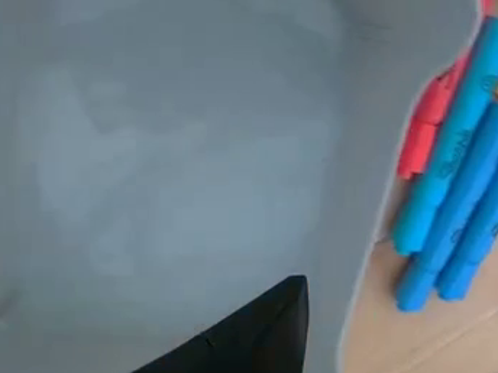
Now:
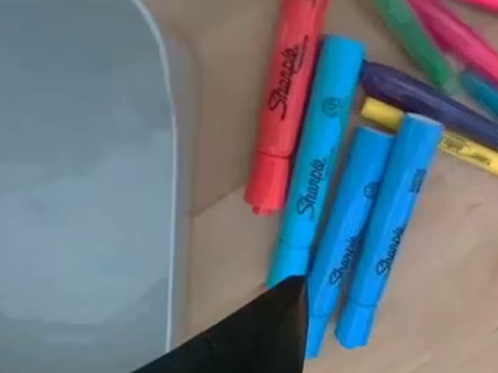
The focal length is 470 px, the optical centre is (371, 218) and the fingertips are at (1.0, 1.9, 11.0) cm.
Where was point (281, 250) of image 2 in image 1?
[412, 209]
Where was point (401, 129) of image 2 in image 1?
out of view
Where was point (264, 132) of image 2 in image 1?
[426, 101]
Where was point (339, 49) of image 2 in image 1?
out of view
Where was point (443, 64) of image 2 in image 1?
out of view
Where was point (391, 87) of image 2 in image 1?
out of view
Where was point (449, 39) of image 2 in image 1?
out of view
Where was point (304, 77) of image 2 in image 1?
[466, 54]
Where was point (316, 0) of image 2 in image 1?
out of view
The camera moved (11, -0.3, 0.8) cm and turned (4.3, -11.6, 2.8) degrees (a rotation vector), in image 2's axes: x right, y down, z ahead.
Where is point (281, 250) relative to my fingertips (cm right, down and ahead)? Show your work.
Match in image 1: (412, 209)
Lens distortion: small
Corrected for the turn = (412, 209) rotated by (-4.3, 11.6, -2.8) degrees = (511, 240)
Shift in x = 511 - 281 = 230 px
Pixels from centre = 511 - 371 = 140 px
Depth = (focal length · move right - pixels from centre · move ahead) / shift = (470 · 11 - 140 · 0.8) / 230 = (5170 - 112) / 230 = 5058 / 230 = 22.0 cm
Right of the camera = (x - centre x) · depth / focal length = (281 - 371) · 22.0 / 470 = -4.2 cm
Down from the camera = (y - centre y) · depth / focal length = (250 - 218) · 22.0 / 470 = 1.5 cm
Offset = (right, down, depth) - fingertips = (-4.2, 1.5, 22.0) - (1.0, 1.9, 11.0) = (-5.2, -0.4, 11.0) cm
Between the fingers? no
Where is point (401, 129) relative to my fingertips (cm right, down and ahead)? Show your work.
Match in image 1: out of view, so can't triangulate
Depth ≈ 20.1 cm
Right of the camera = (x - centre x) · depth / focal length = (401 - 371) · 20.1 / 470 = 1.3 cm
Down from the camera = (y - centre y) · depth / focal length = (129 - 218) · 20.1 / 470 = -3.8 cm
Offset = (right, down, depth) - fingertips = (1.3, -3.8, 20.1) - (1.0, 1.9, 11.0) = (0.3, -5.7, 9.1) cm
Between the fingers? no
